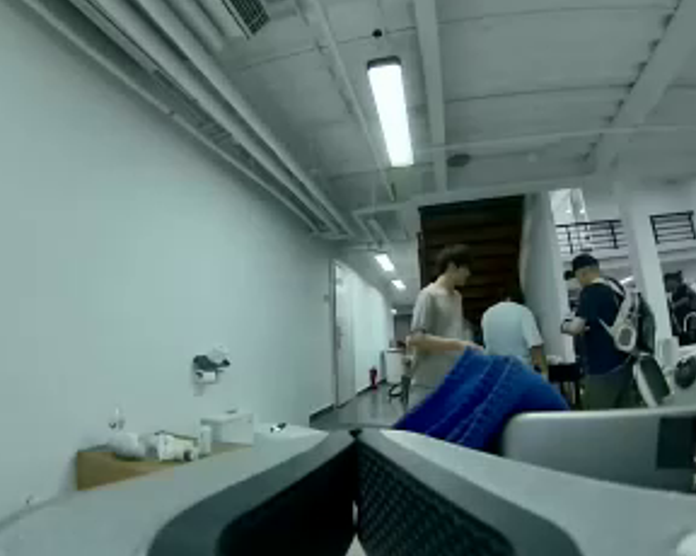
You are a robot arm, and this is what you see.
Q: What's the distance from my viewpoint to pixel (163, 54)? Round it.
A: I'd estimate 157 cm.
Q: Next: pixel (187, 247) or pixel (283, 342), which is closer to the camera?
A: Pixel (187, 247) is in front.
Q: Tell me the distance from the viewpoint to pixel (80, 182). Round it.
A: Depth: 151 cm.
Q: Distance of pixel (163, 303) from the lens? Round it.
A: Around 203 cm.
